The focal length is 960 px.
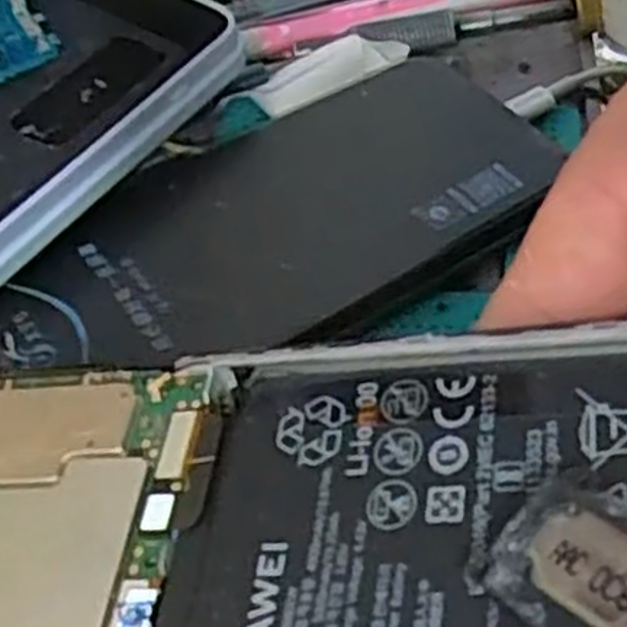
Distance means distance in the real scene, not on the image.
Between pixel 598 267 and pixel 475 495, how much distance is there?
0.042 meters

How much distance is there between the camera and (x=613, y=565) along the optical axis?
3.95 inches

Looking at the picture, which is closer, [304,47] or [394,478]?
[394,478]

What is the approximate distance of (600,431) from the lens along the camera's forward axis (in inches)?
4.51

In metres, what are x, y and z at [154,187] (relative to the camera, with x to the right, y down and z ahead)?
(-0.041, -0.034, 0.265)

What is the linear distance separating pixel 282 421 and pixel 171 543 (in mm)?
21

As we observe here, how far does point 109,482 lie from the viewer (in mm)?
140

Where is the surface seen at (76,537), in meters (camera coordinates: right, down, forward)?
(-0.032, 0.030, 0.137)

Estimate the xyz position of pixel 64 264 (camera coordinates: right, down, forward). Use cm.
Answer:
(-6.0, -1.2, 24.8)

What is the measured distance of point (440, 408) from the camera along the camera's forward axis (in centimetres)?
12.5

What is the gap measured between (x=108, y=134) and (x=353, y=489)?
6.26 inches

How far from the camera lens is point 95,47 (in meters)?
0.284

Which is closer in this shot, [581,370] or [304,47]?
[581,370]

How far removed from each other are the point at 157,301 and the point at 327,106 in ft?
0.278

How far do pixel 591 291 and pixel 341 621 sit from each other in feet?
0.193

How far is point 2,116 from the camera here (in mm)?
268

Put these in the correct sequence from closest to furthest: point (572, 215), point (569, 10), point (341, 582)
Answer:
point (341, 582)
point (572, 215)
point (569, 10)

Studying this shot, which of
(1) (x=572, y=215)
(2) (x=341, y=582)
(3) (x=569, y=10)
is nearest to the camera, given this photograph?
(2) (x=341, y=582)

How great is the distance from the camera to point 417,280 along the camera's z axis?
24.0 cm

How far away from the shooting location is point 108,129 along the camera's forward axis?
10.08 inches

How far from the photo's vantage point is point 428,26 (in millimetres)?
316

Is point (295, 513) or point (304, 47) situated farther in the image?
point (304, 47)

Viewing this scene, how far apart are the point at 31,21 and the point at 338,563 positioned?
0.216 meters
